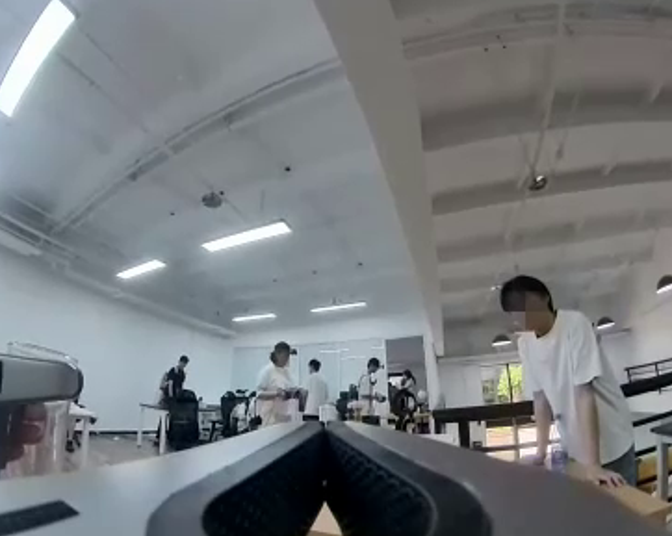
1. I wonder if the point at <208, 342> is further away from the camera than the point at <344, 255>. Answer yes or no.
yes
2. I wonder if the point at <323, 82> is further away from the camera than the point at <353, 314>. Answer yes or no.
no
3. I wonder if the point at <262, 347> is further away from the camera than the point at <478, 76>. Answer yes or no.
yes
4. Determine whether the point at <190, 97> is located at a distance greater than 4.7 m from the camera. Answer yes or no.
no
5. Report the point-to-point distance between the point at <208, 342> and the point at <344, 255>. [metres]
4.39 m
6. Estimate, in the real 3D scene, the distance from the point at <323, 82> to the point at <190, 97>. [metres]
1.21 m
